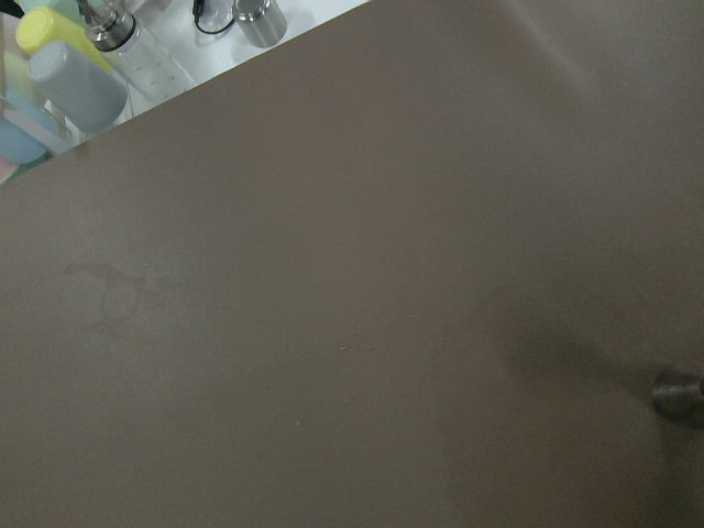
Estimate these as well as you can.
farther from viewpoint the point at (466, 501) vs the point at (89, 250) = point at (89, 250)
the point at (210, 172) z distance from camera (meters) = 0.50
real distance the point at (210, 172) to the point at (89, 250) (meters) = 0.15
